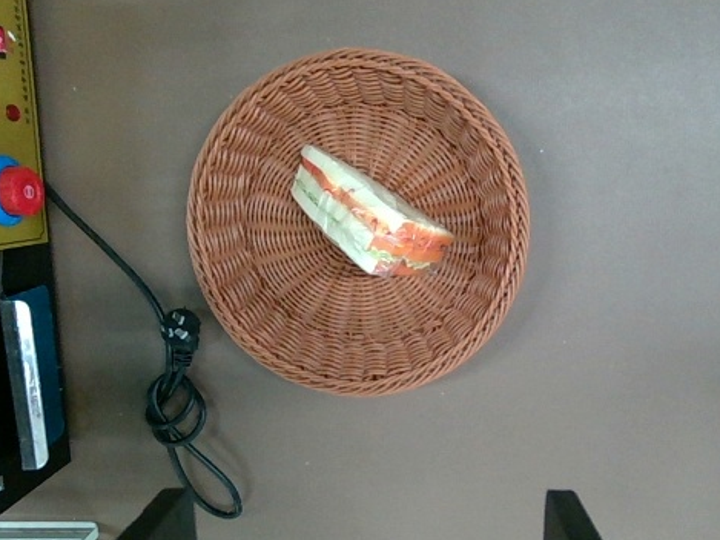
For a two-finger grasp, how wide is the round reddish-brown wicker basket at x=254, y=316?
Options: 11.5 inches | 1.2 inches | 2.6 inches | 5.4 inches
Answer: 11.5 inches
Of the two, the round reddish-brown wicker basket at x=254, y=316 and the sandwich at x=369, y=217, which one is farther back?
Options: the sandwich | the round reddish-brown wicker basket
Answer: the round reddish-brown wicker basket
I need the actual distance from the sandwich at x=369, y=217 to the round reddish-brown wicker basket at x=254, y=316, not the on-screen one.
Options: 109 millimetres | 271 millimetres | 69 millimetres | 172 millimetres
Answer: 172 millimetres
